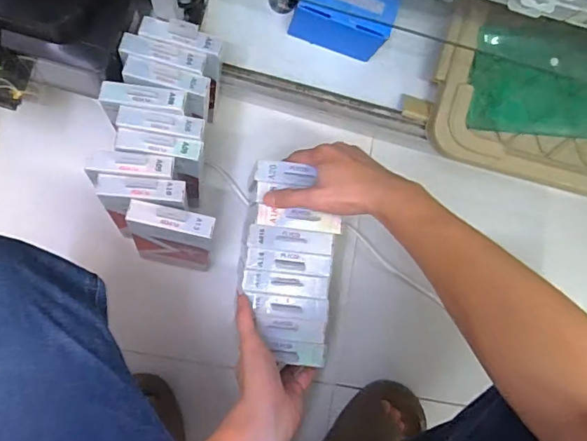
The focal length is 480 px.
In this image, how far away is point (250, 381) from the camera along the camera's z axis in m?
0.481

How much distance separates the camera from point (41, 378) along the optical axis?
348 millimetres

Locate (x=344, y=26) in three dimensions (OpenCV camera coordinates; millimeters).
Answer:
(68, -263, 633)

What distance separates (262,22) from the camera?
70.0cm

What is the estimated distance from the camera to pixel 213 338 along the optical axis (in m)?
0.756

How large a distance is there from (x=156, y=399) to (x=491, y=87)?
0.664 metres

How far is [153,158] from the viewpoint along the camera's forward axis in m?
0.549

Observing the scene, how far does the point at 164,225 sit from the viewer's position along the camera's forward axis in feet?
1.789

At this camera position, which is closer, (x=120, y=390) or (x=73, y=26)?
(x=120, y=390)

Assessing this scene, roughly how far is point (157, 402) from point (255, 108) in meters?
0.474

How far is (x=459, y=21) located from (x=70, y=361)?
629 mm

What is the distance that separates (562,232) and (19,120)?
0.937 metres

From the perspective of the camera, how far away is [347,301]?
79.6 cm

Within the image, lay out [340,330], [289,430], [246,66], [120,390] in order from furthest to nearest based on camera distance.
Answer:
[340,330], [246,66], [289,430], [120,390]

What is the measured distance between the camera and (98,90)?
21.42 inches

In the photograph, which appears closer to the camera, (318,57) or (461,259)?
(461,259)

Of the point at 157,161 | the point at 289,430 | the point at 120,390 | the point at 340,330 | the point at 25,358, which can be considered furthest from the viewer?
the point at 340,330

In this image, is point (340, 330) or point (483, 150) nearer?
point (483, 150)

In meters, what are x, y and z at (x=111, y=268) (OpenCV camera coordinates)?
(-0.286, 0.074, 0.731)

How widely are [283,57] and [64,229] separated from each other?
0.432 meters

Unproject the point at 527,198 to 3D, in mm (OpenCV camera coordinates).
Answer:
(401, -41, 857)

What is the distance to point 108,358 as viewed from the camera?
400 millimetres

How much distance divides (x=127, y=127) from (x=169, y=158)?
61 millimetres
